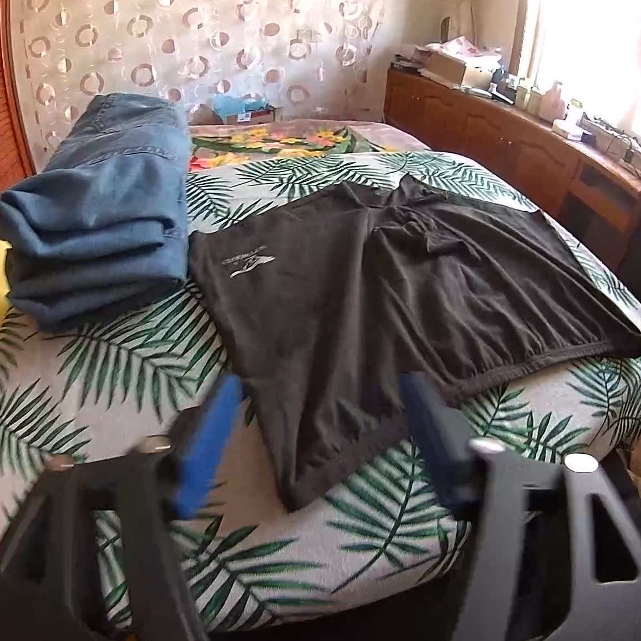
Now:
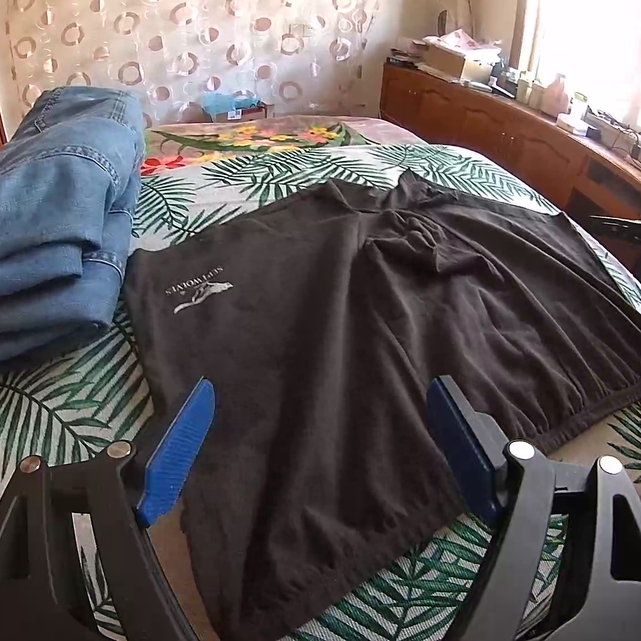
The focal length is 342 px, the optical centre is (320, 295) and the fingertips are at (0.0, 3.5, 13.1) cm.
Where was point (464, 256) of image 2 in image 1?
[449, 241]
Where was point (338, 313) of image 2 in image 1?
[355, 277]
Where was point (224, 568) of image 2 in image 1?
[286, 433]
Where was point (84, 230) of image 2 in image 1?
[167, 211]
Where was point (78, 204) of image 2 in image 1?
[163, 191]
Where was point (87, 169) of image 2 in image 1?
[166, 165]
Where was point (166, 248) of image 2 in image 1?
[217, 231]
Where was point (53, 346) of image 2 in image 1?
[132, 300]
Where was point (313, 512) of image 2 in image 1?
[344, 402]
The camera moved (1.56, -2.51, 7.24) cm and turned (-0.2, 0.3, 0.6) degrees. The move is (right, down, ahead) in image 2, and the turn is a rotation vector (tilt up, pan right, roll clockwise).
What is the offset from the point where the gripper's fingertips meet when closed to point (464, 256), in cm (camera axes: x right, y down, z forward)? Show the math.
Match in image 1: (449, 241)
Lens distortion: too large to triangulate
Depth ≈ 22.9 cm
Right of the camera ≈ 10.4 cm
Down from the camera ≈ -2.8 cm
Offset = (right, down, depth) - fingertips = (10.4, -2.8, 22.9) - (0.0, 3.5, 13.1) = (10.4, -6.3, 9.8) cm
Between the fingers? no
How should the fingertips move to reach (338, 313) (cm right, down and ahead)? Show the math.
Match in image 1: (355, 277)
Lens distortion: small
Without the rotation = (355, 277) rotated by (0.2, -0.3, -0.6) degrees = (353, 275)
Parallax in y = 275 - 313 = -38 px
Pixels from centre = 275 - 295 = -20 px
Depth = (focal length * move down - pixels from centre * move ahead) / parallax = (342 * (-2.51) - (-20) * 7.24) / (-38) = (-858.42 - (-144.8)) / (-38) = -713.62 / (-38) = 18.8 cm
Right of the camera = (x - centre x) * depth / focal length = (338 - 320) * 18.8 / 342 = 1.0 cm
Down from the camera = (y - centre y) * depth / focal length = (313 - 295) * 18.8 / 342 = 1.0 cm
Offset = (right, down, depth) - fingertips = (1.0, 1.0, 18.8) - (0.0, 3.5, 13.1) = (1.0, -2.5, 5.7) cm
Between the fingers? no
